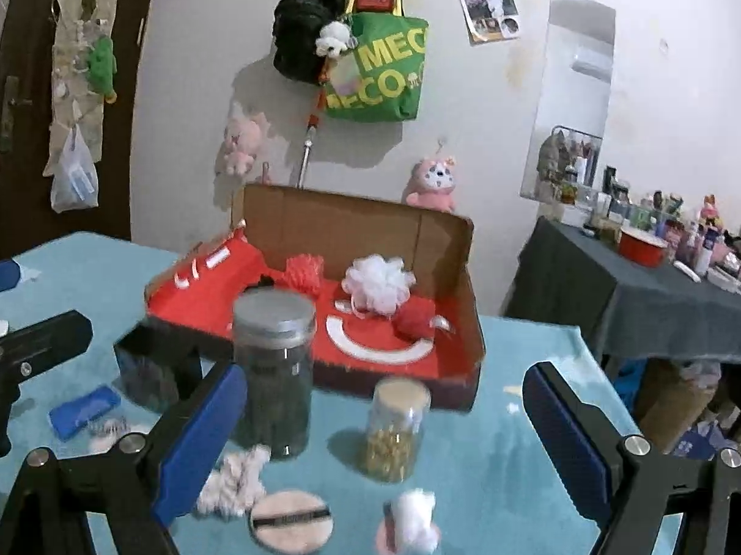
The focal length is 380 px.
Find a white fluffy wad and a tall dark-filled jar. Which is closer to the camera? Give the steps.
White fluffy wad: pixel (376, 284), depth ≈ 49.7 cm
Tall dark-filled jar: pixel (274, 323), depth ≈ 22.2 cm
Depths: 22.2 < 49.7
Answer: tall dark-filled jar
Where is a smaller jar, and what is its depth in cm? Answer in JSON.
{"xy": [400, 402], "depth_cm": 24.2}
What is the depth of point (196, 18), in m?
1.25
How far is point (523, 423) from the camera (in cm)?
33.8
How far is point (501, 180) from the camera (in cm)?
134.8
